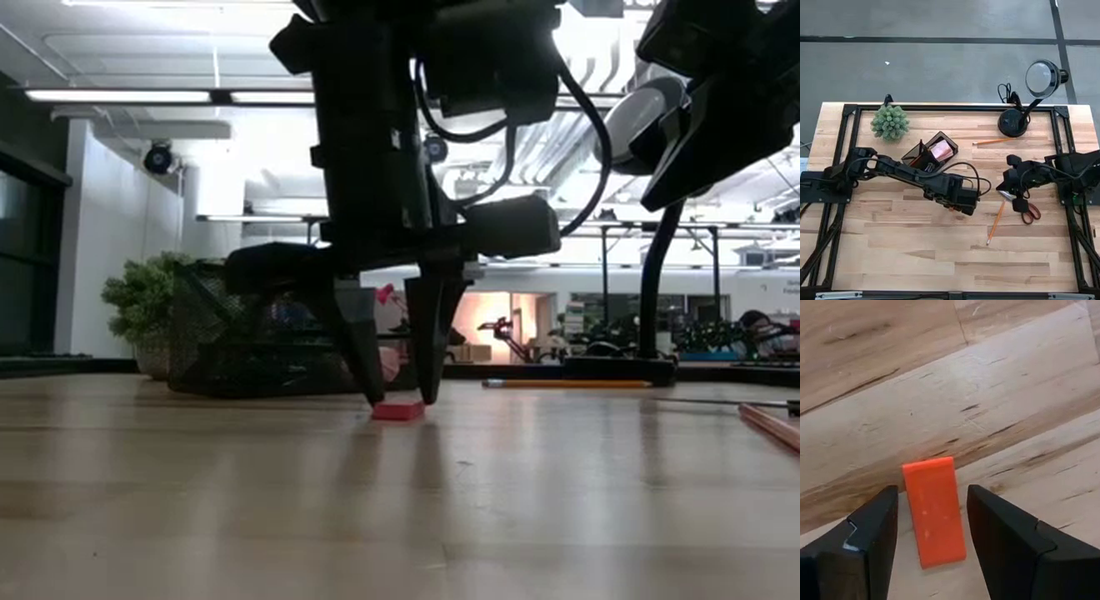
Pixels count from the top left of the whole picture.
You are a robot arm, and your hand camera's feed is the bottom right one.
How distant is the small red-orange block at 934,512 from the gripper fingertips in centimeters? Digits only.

0.7

